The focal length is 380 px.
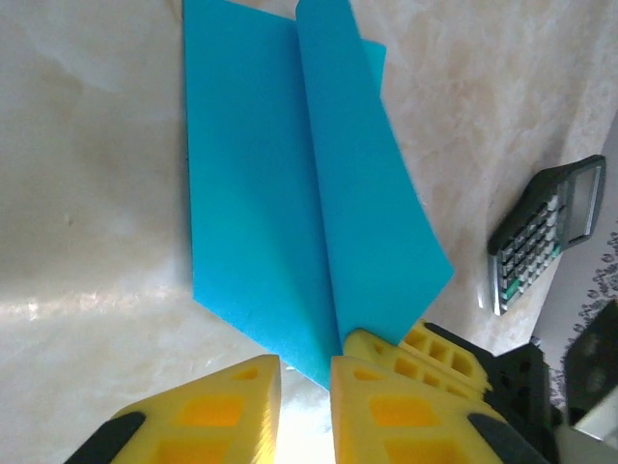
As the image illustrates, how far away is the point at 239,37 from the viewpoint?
0.12m

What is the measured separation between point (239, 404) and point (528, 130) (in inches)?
13.34

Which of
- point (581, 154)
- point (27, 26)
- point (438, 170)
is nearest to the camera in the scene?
point (27, 26)

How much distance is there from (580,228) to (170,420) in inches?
18.26

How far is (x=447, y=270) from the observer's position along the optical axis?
0.437 ft

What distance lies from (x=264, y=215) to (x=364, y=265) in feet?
0.14

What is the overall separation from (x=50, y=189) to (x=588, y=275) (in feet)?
2.32

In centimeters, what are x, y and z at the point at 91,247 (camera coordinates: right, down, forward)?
(-6.4, 0.4, 11.4)

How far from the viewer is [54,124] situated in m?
0.10

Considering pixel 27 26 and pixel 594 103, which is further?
pixel 594 103

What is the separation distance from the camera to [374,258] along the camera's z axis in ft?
0.48

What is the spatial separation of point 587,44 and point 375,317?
36.2cm

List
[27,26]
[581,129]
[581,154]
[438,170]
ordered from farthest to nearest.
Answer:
[581,154] → [581,129] → [438,170] → [27,26]

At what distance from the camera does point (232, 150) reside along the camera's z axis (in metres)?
0.13

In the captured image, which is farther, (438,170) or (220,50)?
(438,170)

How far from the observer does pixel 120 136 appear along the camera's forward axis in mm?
110

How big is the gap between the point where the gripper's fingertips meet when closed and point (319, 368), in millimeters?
103

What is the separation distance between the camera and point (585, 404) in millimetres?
141

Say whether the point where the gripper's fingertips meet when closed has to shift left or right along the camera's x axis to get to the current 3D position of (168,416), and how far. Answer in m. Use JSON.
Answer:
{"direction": "left", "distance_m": 0.023}

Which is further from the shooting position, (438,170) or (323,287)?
(438,170)

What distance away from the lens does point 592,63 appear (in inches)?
14.64

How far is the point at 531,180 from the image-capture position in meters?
0.36

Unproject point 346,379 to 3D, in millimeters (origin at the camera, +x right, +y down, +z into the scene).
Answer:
(9, 29, 77)

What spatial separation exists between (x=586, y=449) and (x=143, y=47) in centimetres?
20.4

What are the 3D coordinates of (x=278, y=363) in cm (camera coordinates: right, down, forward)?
(-0.6, 2.9, 8.7)

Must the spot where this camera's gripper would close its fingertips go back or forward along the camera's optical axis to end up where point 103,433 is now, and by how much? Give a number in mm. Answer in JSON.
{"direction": "back", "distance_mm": 35}

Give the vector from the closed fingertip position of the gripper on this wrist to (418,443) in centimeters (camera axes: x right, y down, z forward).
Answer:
(1.7, -0.2, -3.5)
